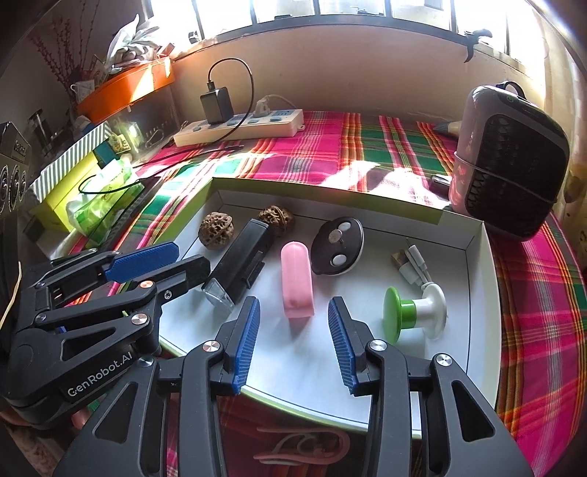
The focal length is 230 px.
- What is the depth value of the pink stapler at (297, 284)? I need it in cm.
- roughly 13.0 cm
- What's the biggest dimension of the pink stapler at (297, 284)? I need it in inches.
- roughly 1.9 in
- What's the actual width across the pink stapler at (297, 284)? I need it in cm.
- roughly 1.7 cm
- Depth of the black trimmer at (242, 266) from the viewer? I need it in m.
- roughly 0.144 m
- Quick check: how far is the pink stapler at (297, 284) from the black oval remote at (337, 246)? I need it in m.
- roughly 0.040 m
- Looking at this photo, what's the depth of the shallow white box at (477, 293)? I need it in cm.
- roughly 11.5 cm
